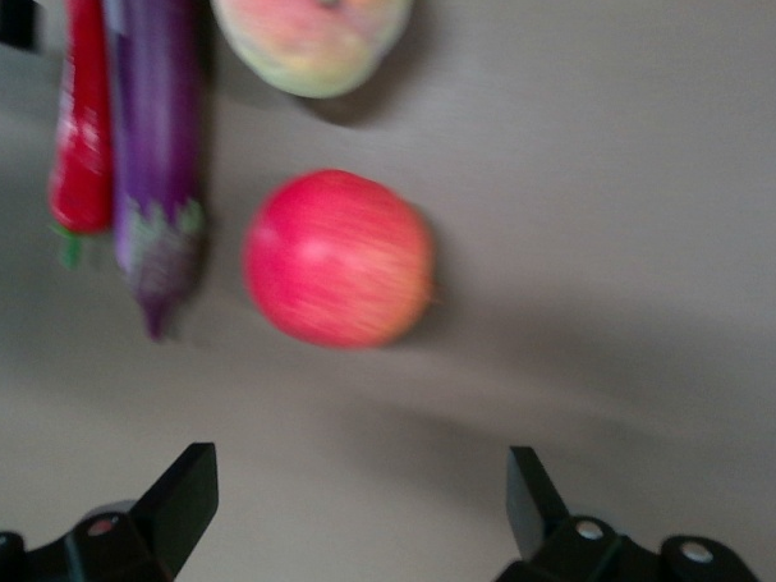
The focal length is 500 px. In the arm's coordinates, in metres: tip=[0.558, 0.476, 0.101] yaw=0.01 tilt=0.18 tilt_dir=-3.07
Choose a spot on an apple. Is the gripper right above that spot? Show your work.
Apple: at (339, 260)
Spot straight below the gripper: (410, 364)
Error right in the image ~ -0.016 m
Error up in the image ~ 0.062 m
Image right, in the arm's axes = (cos(yaw), sin(yaw)) = (cos(0.01), sin(0.01)) = (1.000, 0.010)
Image up, in the arm's axes = (-sin(yaw), cos(yaw)) = (-0.010, 1.000)
Move = error right * image right + error up * image up = -0.016 * (1.000, 0.010) + 0.062 * (-0.010, 1.000) = (-0.017, 0.062) m
Goal = tip + move = (0.558, 0.476) + (-0.017, 0.062) = (0.541, 0.538) m
Length of the move = sqrt((-0.017)**2 + 0.062**2) = 0.064 m
Lined up (within 0.02 m)? 0.064 >= 0.02, so no
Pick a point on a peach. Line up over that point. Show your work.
Peach: at (313, 21)
Spot straight below the gripper: (410, 364)
Error right in the image ~ -0.024 m
Error up in the image ~ 0.150 m
Image right, in the arm's axes = (cos(yaw), sin(yaw)) = (cos(0.01), sin(0.01)) = (1.000, 0.010)
Image up, in the arm's axes = (-sin(yaw), cos(yaw)) = (-0.010, 1.000)
Move = error right * image right + error up * image up = -0.024 * (1.000, 0.010) + 0.150 * (-0.010, 1.000) = (-0.026, 0.150) m
Goal = tip + move = (0.558, 0.476) + (-0.026, 0.150) = (0.532, 0.626) m
Length of the move = sqrt((-0.026)**2 + 0.150**2) = 0.152 m
Already lined up (within 0.02 m)? 0.152 >= 0.02, so no
